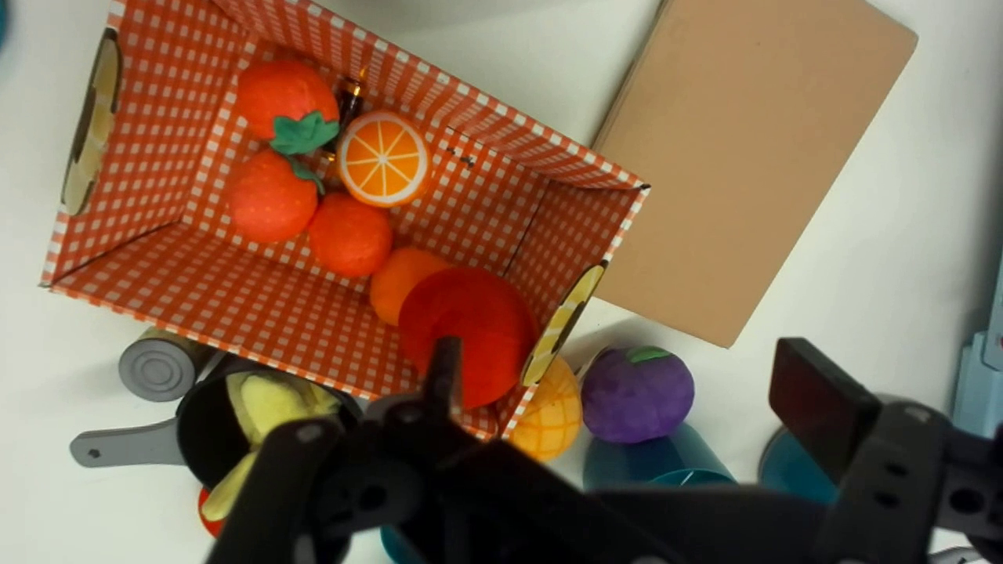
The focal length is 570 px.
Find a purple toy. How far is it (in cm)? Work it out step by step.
Position in the image: (639, 396)
Opposite edges: (635, 346), (639, 443)
Span in pixels = √((639 - 635)² + (443 - 346)²) = 97 px
Physical span ≈ 7.0 cm
Distance = focal length · physical span / span in pixels = 570 · 7.0 / 97 = 41.1 cm
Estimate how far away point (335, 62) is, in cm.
31.9
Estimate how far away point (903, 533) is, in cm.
7.6
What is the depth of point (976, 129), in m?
0.432
